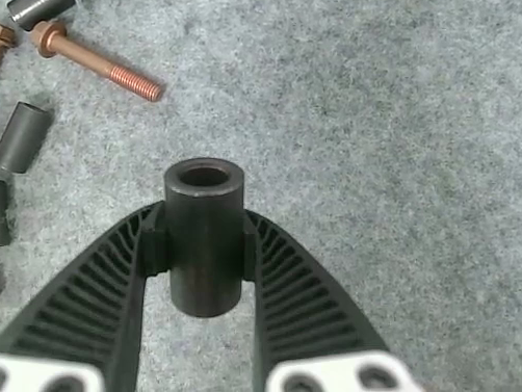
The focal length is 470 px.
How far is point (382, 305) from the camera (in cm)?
20.8
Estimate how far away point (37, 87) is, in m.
0.26
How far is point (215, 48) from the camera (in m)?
0.24
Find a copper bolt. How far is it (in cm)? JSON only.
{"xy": [49, 35], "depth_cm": 24.5}
